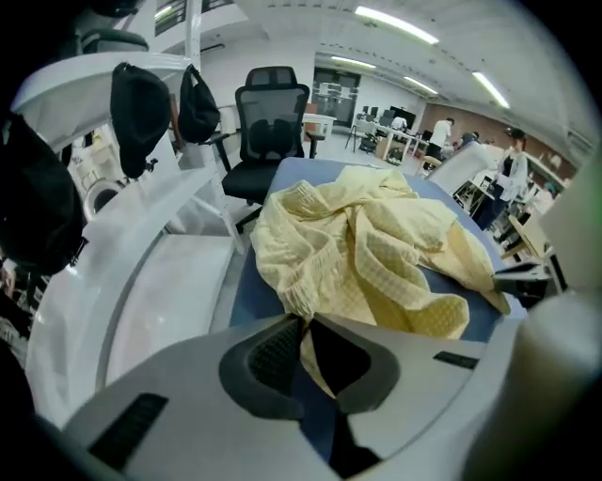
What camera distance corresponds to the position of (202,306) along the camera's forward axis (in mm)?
532

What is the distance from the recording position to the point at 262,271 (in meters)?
0.138

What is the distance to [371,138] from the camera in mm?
2934

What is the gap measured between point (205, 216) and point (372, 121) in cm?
465.5

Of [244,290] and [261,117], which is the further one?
[261,117]

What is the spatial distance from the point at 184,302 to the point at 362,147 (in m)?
4.371

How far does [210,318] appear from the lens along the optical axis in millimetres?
539

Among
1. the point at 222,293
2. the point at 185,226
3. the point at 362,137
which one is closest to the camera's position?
the point at 222,293

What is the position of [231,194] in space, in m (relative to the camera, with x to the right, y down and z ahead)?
(-0.394, -0.267, 0.715)

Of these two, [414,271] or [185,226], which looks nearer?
[414,271]

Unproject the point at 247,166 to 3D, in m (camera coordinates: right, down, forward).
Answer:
(-0.381, -0.528, 0.875)

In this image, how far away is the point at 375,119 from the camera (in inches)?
115.02

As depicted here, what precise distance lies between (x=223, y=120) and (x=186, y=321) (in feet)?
13.518

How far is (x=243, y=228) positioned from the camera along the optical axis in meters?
1.072

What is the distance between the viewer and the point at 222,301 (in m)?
0.715

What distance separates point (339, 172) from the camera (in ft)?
1.174

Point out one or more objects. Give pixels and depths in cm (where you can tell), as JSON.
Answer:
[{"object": "yellow cloth", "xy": [310, 353]}, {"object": "black office chair", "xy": [268, 117], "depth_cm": 79.6}, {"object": "person", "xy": [512, 174]}]

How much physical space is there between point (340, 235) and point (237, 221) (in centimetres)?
117.7
